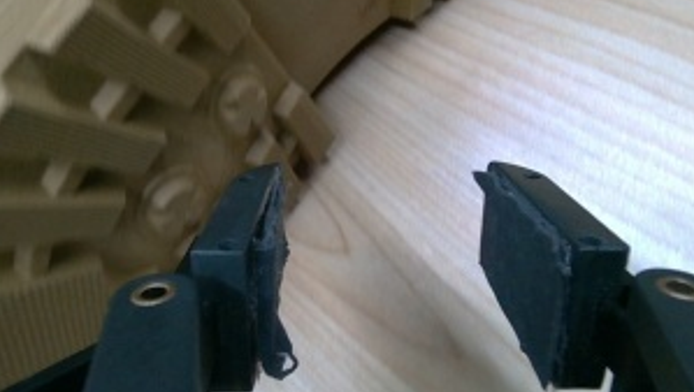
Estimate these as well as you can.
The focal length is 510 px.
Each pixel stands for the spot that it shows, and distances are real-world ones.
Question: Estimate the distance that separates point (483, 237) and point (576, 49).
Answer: roughly 8.4 centimetres

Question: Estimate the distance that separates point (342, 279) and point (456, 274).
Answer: I'd say 3.0 centimetres.

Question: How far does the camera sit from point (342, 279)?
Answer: That's 13.8 centimetres.

